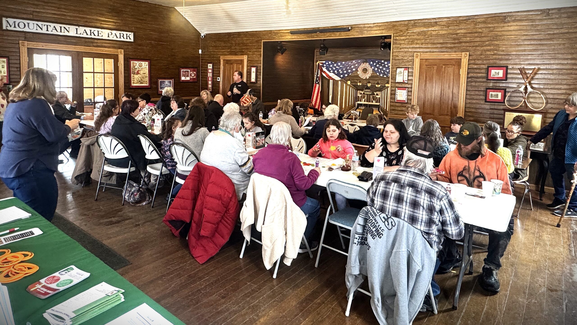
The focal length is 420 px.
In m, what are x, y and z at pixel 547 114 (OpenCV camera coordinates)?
(4.53, -0.85, 7.29)

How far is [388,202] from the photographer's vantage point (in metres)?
2.70

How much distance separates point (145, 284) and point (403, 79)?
23.6ft

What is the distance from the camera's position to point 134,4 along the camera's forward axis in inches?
406

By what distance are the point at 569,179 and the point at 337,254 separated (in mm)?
3745

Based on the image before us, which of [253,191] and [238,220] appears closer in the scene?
[253,191]

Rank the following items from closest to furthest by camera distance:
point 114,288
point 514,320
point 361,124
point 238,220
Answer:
point 114,288 < point 514,320 < point 238,220 < point 361,124

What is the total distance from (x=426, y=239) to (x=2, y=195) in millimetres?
5520

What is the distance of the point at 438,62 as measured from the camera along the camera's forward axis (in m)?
8.43

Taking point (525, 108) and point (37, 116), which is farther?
point (525, 108)

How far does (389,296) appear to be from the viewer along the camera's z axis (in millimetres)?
2803

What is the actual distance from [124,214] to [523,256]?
4.34 m

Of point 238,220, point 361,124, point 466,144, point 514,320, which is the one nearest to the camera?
point 514,320

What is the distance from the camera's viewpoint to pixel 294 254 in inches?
135

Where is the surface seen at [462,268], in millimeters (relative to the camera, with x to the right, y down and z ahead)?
(1299, 791, 3107)

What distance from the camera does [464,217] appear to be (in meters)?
2.94

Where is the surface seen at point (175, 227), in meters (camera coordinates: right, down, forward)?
(-1.09, 0.62, 3.99)

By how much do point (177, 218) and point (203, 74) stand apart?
924 centimetres

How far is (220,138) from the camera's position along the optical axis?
12.8 ft

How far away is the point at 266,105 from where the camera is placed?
11969mm

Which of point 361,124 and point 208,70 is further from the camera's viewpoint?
point 208,70

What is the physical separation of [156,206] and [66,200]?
1.20 meters

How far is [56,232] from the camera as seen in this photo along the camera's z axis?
2309mm
